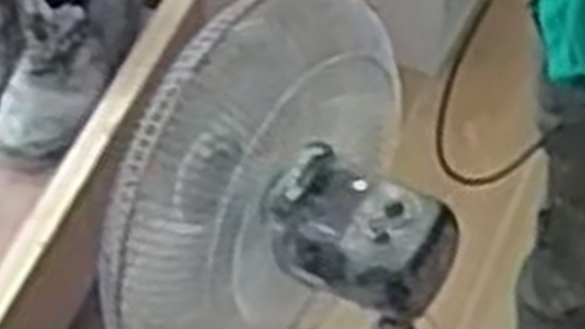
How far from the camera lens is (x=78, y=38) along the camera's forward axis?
5.623 ft

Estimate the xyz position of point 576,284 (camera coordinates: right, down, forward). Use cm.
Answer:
(28.6, 12.1, 149.7)

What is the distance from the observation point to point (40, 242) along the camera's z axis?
1686 mm

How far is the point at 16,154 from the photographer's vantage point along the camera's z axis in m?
1.712

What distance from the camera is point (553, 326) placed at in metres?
1.623

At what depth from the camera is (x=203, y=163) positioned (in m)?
1.303

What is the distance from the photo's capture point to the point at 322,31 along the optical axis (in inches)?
54.12

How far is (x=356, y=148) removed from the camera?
4.466 feet

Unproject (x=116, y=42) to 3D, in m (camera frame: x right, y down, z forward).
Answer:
(-0.210, -0.146, 1.802)

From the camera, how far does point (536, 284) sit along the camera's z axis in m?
1.600

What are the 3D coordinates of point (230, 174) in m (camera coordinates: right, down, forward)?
(-0.055, 0.009, 1.319)

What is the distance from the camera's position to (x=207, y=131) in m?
1.275

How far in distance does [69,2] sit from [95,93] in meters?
0.126
